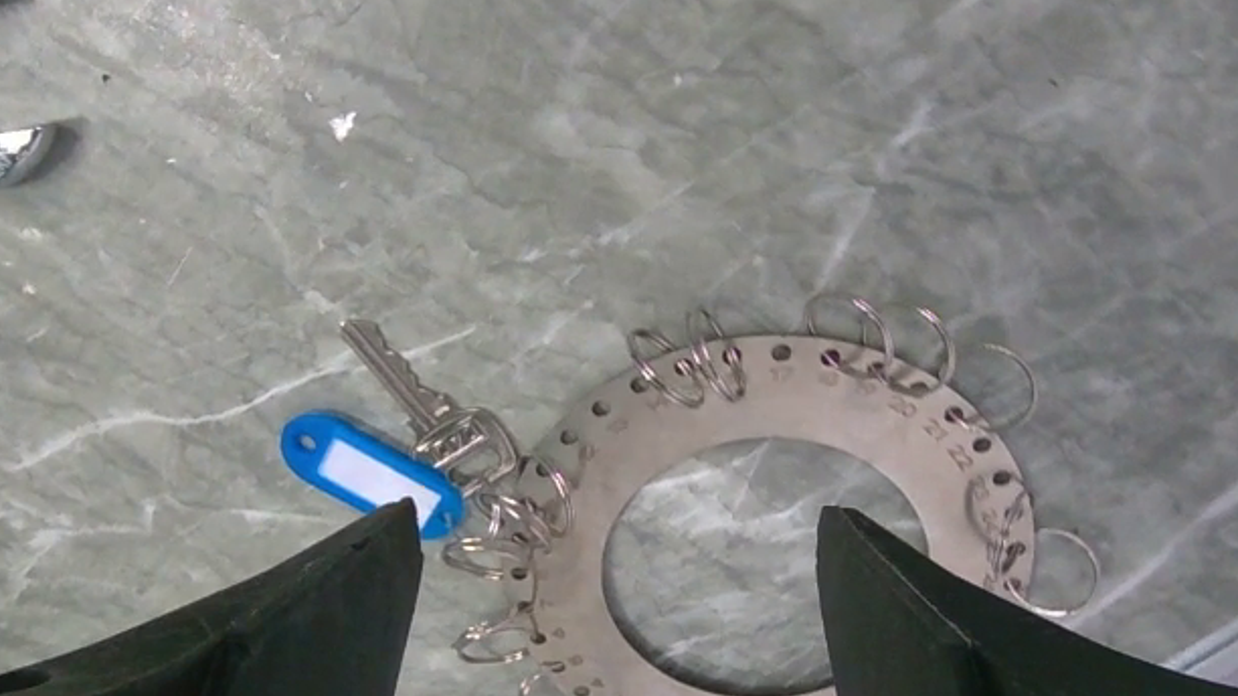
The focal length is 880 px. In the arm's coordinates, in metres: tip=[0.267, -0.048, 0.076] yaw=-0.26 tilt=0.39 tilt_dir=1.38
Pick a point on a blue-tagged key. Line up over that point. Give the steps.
Blue-tagged key: at (340, 460)
Where the gripper would land: (635, 365)
Error right in the picture ≈ -0.075 m
Error up in the picture ≈ -0.026 m
Picture right, in the arm's axes = (cos(yaw), sin(yaw)) = (cos(-0.26), sin(-0.26)) = (0.966, -0.257)
Picture up, in the arm's axes = (-sin(yaw), cos(yaw)) = (0.257, 0.966)
Move = error right × picture right + error up × picture up = -0.075 × (0.966, -0.257) + (-0.026) × (0.257, 0.966) = (-0.079, -0.006) m
Goal = tip + move = (0.267, -0.048) + (-0.079, -0.006) = (0.188, -0.054) m
Length of the move = √((-0.079)² + (-0.006)²) = 0.079 m
Lined up to begin with (within 0.02 m)? 0.079 ≥ 0.02, so no
